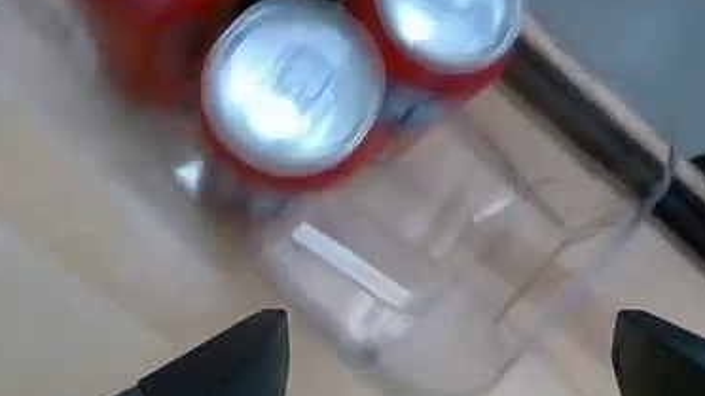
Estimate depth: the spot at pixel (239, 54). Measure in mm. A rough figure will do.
roughly 196mm
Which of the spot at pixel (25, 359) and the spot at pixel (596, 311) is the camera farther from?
the spot at pixel (596, 311)
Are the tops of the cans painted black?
No, the tops of the cans are silver.
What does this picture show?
A blurry view from above shows red cans with shiny tops by a torn-looking clear container on a pale wood-look surface, with two dark gripper fingers at the bottom edge.
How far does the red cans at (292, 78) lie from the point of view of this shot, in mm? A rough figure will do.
roughly 199mm
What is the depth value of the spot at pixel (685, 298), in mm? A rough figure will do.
roughly 363mm
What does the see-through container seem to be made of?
It seems to be made of thin clear plastic.
